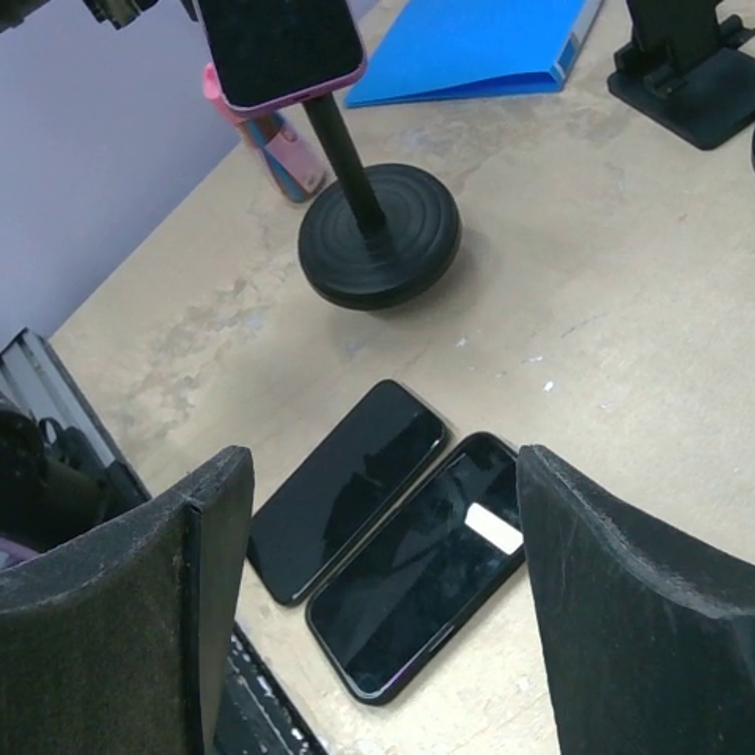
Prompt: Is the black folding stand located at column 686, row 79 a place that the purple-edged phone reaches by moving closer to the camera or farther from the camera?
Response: Farther

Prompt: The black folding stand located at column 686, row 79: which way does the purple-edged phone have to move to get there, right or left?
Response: Right

